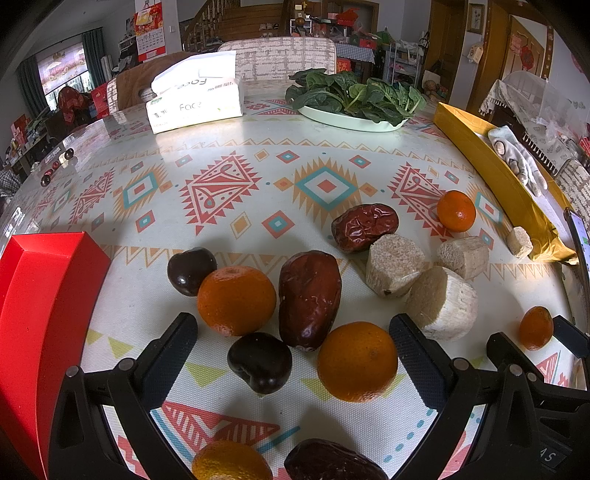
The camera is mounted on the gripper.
How far apart are the spot at pixel <199, 431> and the spot at pixel <241, 359> in real space, point to point?
5.2 cm
How far apart are the spot at pixel <397, 345> and the spot at pixel <250, 345> in real space, point to point?
6.7 cm
How far apart are the spot at pixel <108, 176> and the spot at pixel <238, 342> in real space, point to point?
28.1 cm
Relative to the camera, is the spot at pixel <462, 101> nearer than the spot at pixel <199, 431>?
No
